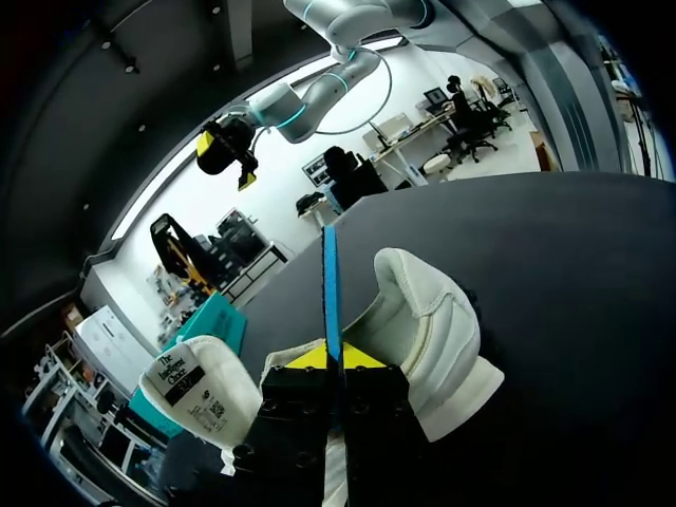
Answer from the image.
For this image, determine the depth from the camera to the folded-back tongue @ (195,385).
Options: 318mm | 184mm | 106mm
106mm
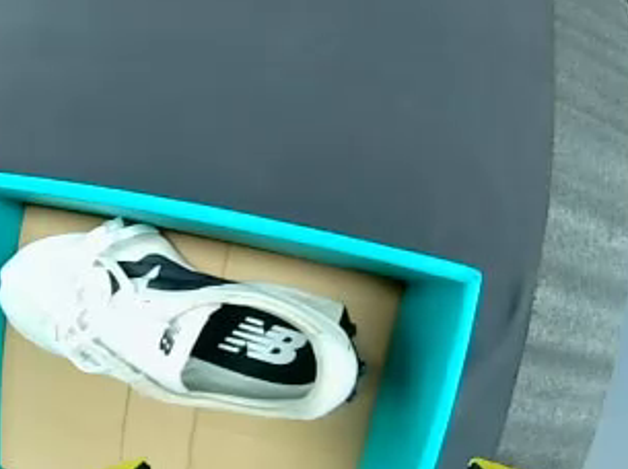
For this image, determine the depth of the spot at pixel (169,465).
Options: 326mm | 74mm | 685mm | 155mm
326mm
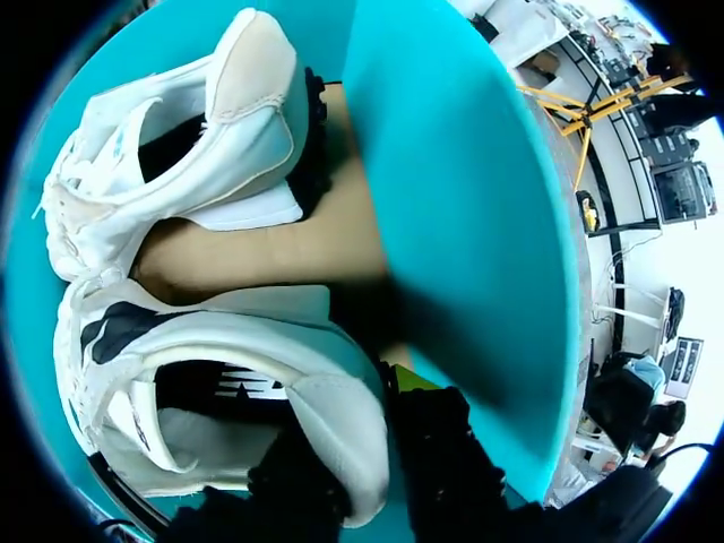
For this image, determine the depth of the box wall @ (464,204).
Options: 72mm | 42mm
72mm
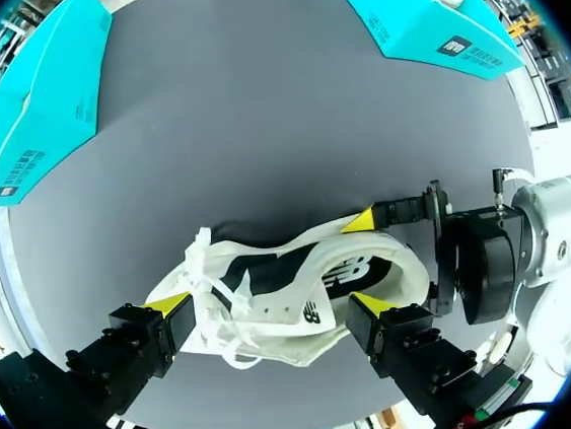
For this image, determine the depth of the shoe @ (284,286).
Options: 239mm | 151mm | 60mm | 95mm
151mm
